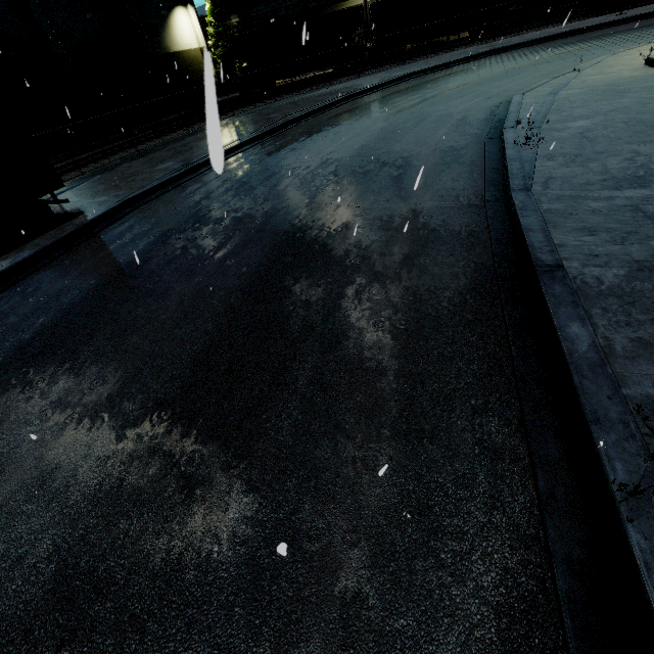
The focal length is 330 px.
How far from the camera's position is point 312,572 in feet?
8.19

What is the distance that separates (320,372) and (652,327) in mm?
3435

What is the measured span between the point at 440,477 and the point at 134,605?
8.71 ft

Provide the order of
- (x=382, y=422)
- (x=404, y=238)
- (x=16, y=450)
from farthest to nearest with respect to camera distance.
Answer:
(x=404, y=238), (x=16, y=450), (x=382, y=422)

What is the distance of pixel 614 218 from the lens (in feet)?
15.6

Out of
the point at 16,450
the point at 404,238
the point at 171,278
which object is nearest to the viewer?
the point at 16,450

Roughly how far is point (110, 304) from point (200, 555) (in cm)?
529

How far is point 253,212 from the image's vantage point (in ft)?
28.1

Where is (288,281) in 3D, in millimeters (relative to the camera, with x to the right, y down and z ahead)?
(-667, -791, 5688)

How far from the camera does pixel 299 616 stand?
7.60ft

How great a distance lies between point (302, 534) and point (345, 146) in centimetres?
1219

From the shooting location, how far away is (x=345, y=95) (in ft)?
63.5

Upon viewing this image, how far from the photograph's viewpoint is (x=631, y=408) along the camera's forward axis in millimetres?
2695

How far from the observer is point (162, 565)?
273cm

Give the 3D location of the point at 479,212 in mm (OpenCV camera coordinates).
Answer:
(2916, -2195, 6242)

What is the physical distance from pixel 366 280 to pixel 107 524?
14.2 feet

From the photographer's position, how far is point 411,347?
4004 millimetres

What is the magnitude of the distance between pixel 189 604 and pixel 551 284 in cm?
481

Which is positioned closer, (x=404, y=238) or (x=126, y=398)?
(x=126, y=398)

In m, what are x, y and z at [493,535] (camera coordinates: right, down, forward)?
(1.25, 1.57, 2.45)

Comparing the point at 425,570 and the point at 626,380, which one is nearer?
the point at 425,570

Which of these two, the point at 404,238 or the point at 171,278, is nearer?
the point at 404,238

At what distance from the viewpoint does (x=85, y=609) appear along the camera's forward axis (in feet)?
8.53
